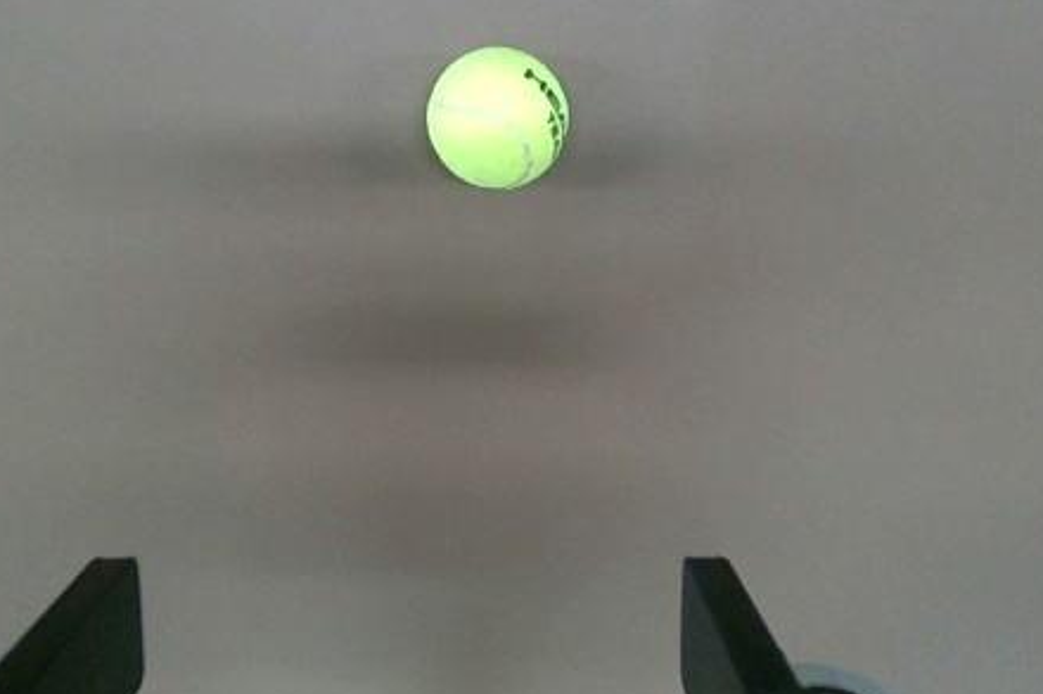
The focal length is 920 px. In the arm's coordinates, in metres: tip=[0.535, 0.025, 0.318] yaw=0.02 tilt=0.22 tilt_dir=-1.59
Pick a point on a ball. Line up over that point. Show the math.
Ball: at (498, 117)
Where the gripper would land: (455, 163)
Gap right in the picture ≈ 0.022 m
Gap up in the picture ≈ 0.033 m
Picture right, in the arm's axes = (cos(yaw), sin(yaw)) = (cos(0.02), sin(0.02)) = (1.000, 0.020)
Picture up, in the arm's axes = (-sin(yaw), cos(yaw)) = (-0.020, 1.000)
Move = gap right · picture right + gap up · picture up = 0.022 · (1.000, 0.020) + 0.033 · (-0.020, 1.000) = (0.021, 0.033) m
New position = tip + move = (0.535, 0.025) + (0.021, 0.033) = (0.556, 0.058) m
Distance to move = √(0.021² + 0.033²) = 0.039 m
Already lined up (within 0.02 m)? 0.039 ≥ 0.02, so no
